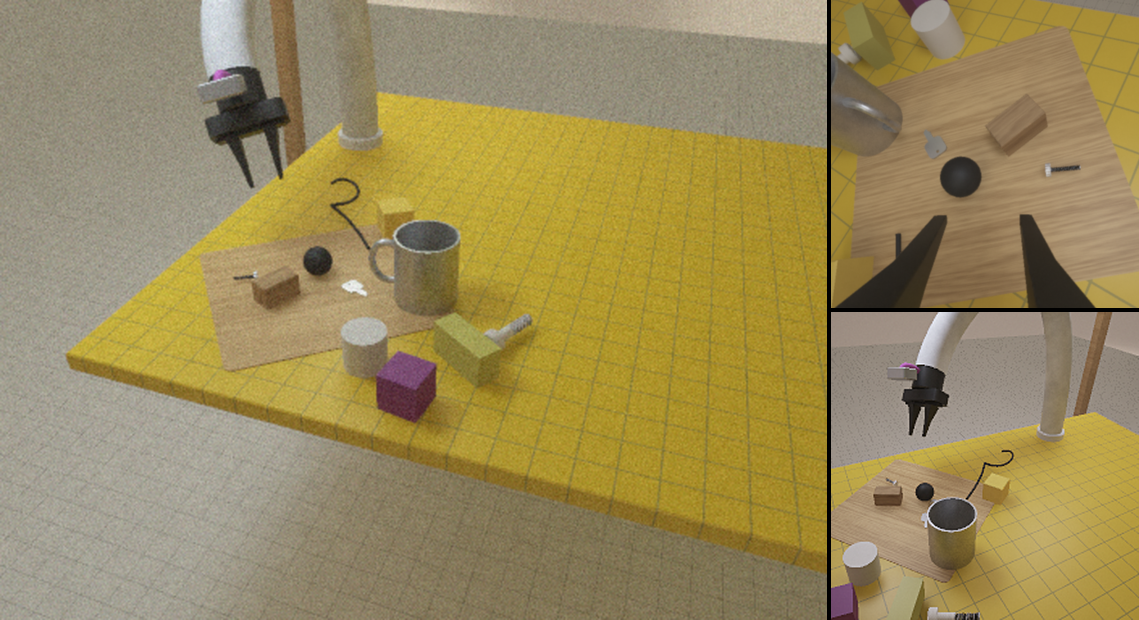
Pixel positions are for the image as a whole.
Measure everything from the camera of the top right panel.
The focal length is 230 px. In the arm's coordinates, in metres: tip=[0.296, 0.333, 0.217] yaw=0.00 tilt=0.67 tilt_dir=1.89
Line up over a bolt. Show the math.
Bolt: pixel (1059, 169)
Where the gripper would land if lowered straight down: (1023, 226)
Gap right in the picture ≈ 0.041 m
Gap up in the picture ≈ 0.054 m
Picture right, in the arm's axes = (cos(yaw), sin(yaw)) = (cos(0.00), sin(0.00)) = (1.000, 0.000)
Picture up, in the arm's axes = (-sin(yaw), cos(yaw)) = (0.000, 1.000)
Move = gap right × picture right + gap up × picture up = 0.041 × (1.000, 0.000) + 0.054 × (0.000, 1.000) = (0.041, 0.054) m
New position = tip + move = (0.296, 0.333) + (0.041, 0.054) = (0.337, 0.387) m
Distance to move = √(0.041² + 0.054²) = 0.068 m
Lined up already (within 0.02 m)? 0.068 ≥ 0.02, so no
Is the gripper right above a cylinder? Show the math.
Cylinder: pixel (938, 28)
Where the gripper would land if lowered straight down: (1023, 226)
Gap right in the picture ≈ -0.091 m
Gap up in the picture ≈ 0.238 m
Picture right, in the arm's axes = (cos(yaw), sin(yaw)) = (cos(0.00), sin(0.00)) = (1.000, 0.000)
Picture up, in the arm's axes = (-sin(yaw), cos(yaw)) = (0.000, 1.000)
Move = gap right × picture right + gap up × picture up = -0.091 × (1.000, 0.000) + 0.238 × (0.000, 1.000) = (-0.091, 0.238) m
New position = tip + move = (0.296, 0.333) + (-0.091, 0.238) = (0.205, 0.571) m
Distance to move = √((-0.091)² + 0.238²) = 0.255 m
Lined up (within 0.02 m)? 0.255 ≥ 0.02, so no
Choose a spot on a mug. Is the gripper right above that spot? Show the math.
Mug: pixel (833, 108)
Where the gripper would land if lowered straight down: (1023, 226)
Gap right in the picture ≈ -0.168 m
Gap up in the picture ≈ 0.111 m
Picture right, in the arm's axes = (cos(yaw), sin(yaw)) = (cos(0.00), sin(0.00)) = (1.000, 0.000)
Picture up, in the arm's axes = (-sin(yaw), cos(yaw)) = (0.000, 1.000)
Move = gap right × picture right + gap up × picture up = -0.168 × (1.000, 0.000) + 0.111 × (0.000, 1.000) = (-0.168, 0.111) m
New position = tip + move = (0.296, 0.333) + (-0.168, 0.111) = (0.128, 0.444) m
Distance to move = √((-0.168)² + 0.111²) = 0.201 m
Lined up (within 0.02 m)? 0.201 ≥ 0.02, so no
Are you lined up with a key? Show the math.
Key: pixel (935, 145)
Where the gripper would land if lowered straight down: (1023, 226)
Gap right in the picture ≈ -0.105 m
Gap up in the picture ≈ 0.098 m
Picture right, in the arm's axes = (cos(yaw), sin(yaw)) = (cos(0.00), sin(0.00)) = (1.000, 0.000)
Picture up, in the arm's axes = (-sin(yaw), cos(yaw)) = (0.000, 1.000)
Move = gap right × picture right + gap up × picture up = -0.105 × (1.000, 0.000) + 0.098 × (0.000, 1.000) = (-0.105, 0.098) m
New position = tip + move = (0.296, 0.333) + (-0.105, 0.098) = (0.191, 0.431) m
Distance to move = √((-0.105)² + 0.098²) = 0.144 m
Lined up (within 0.02 m)? 0.144 ≥ 0.02, so no
